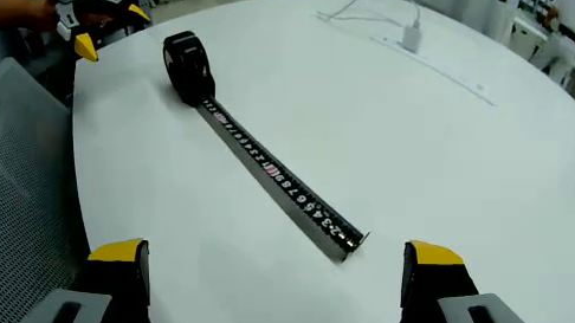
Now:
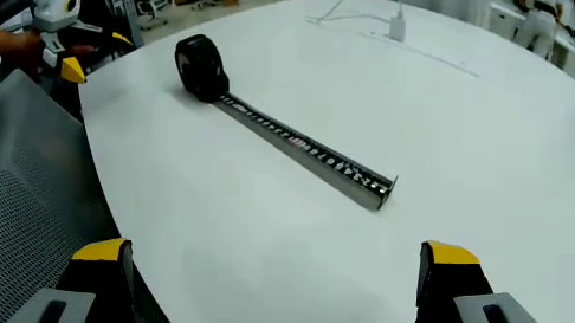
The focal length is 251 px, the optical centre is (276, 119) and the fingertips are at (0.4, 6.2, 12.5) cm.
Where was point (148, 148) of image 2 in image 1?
[125, 153]
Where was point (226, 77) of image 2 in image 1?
[212, 79]
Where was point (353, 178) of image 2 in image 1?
[321, 223]
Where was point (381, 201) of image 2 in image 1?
[346, 255]
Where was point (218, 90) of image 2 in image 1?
[202, 93]
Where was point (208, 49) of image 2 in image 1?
[194, 49]
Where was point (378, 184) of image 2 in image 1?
[347, 236]
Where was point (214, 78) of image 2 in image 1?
[199, 80]
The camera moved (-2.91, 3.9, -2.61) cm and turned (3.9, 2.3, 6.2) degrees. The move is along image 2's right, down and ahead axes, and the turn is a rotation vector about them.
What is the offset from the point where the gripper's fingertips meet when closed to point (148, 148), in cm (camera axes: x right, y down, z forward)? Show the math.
Same point in image 1: (125, 153)
Lens distortion: too large to triangulate
Estimated depth ≈ 26.2 cm
Right of the camera ≈ -14.7 cm
Down from the camera ≈ 3.4 cm
Offset = (right, down, depth) - fingertips = (-14.7, 3.4, 26.2) - (0.4, 6.2, 12.5) = (-15.1, -2.8, 13.7) cm
Would the fingertips close on that exact spot? no
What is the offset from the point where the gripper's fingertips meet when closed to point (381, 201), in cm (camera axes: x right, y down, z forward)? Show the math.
Same point in image 1: (346, 255)
Lens distortion: too large to triangulate
Estimated depth ≈ 18.2 cm
Right of the camera ≈ 8.5 cm
Down from the camera ≈ 6.6 cm
Offset = (right, down, depth) - fingertips = (8.5, 6.6, 18.2) - (0.4, 6.2, 12.5) = (8.1, 0.4, 5.7) cm
Would the fingertips close on that exact spot? no
